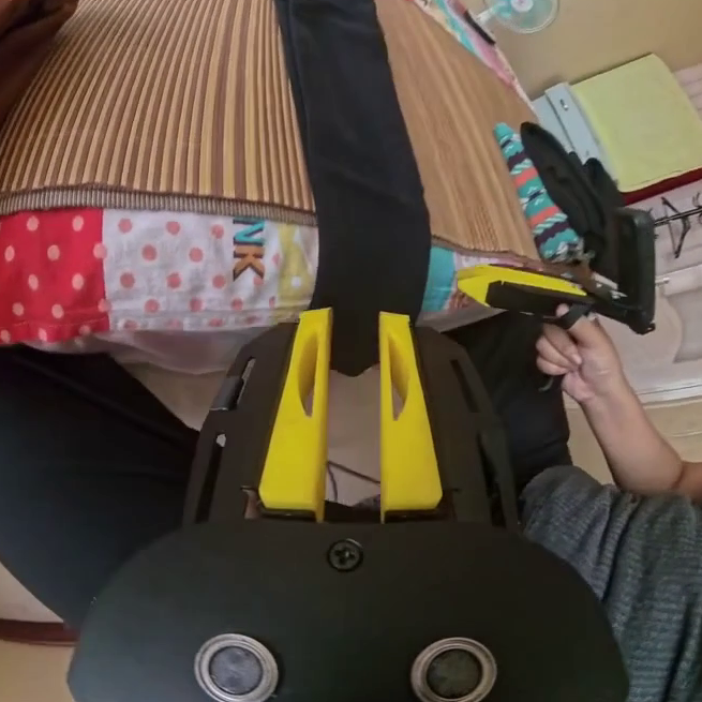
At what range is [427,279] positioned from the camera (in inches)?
13.04

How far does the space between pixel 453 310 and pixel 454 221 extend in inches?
5.21

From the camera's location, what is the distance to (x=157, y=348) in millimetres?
236

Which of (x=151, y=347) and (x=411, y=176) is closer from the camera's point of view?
(x=151, y=347)

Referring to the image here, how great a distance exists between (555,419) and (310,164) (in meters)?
0.589

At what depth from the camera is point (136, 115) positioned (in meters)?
0.151

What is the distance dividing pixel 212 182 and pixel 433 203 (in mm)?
293

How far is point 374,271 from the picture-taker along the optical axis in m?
0.290

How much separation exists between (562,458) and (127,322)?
2.106 ft

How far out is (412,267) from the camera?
0.317m

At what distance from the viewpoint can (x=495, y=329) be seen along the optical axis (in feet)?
2.019

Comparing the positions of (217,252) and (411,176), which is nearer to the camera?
(217,252)

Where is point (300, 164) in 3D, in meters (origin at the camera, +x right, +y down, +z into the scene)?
(-0.048, -0.171, 0.244)

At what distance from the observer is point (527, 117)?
90.6 cm

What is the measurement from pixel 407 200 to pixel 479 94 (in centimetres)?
69.4

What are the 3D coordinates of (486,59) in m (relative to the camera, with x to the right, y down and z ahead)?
(0.565, -1.198, 0.801)

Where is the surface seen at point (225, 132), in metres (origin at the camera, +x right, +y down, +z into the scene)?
(-0.108, -0.180, 0.199)

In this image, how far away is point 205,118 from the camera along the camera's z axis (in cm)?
18.7

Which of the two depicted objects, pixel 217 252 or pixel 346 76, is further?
pixel 346 76

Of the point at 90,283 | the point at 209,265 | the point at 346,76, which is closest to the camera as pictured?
the point at 90,283

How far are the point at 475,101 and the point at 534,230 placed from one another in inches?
15.02

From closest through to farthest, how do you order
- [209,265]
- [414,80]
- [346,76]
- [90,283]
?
1. [90,283]
2. [209,265]
3. [346,76]
4. [414,80]

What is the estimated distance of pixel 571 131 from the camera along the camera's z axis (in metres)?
1.537
